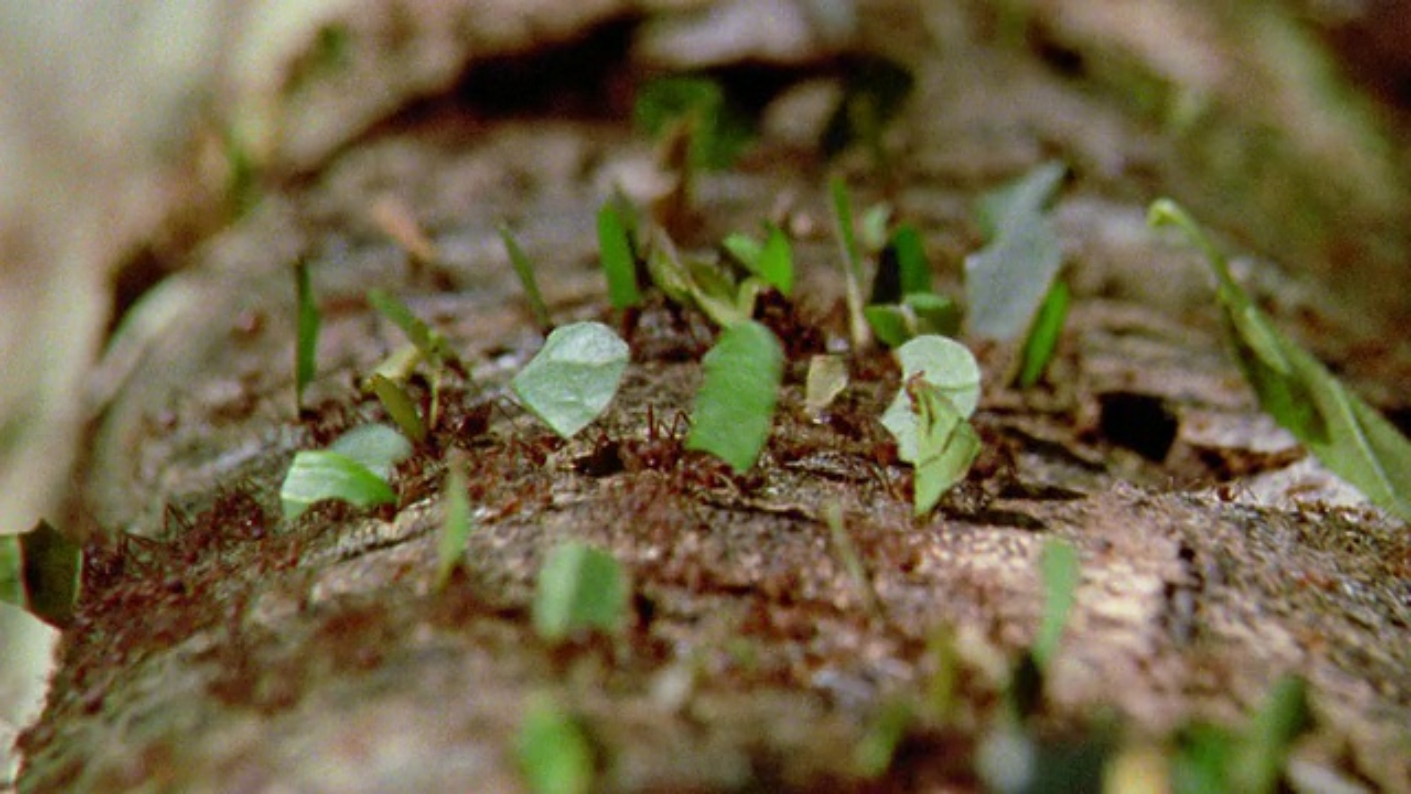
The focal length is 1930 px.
Need depth of the green leaf fragment near (x=305, y=334) from the camera. Use inches. No need to be exact.
Answer: 8 inches from the camera.
Checking: how far is the green leaf fragment near (x=305, y=334) from the cut leaf piece near (x=737, y=395) in inches? No need to be exact.
Answer: They're about 2 inches apart.
camera to the cut leaf piece near (x=737, y=395) distance pls
Use inches. No need to be exact.
Answer: The cut leaf piece near (x=737, y=395) sits about 7 inches away.
The green plant leaf in background near (x=849, y=259) and pixel (x=1154, y=294): which one is nearer to the camera?
Answer: The green plant leaf in background near (x=849, y=259) is closer.
How far off is pixel (x=1123, y=208) from whoever took this picture in inches? No need to be exact.
Answer: The camera is 10 inches from pixel (x=1123, y=208).
What's the distance to pixel (x=56, y=603) from the camera position in inches? No need to be exact.
Answer: That's 7 inches.
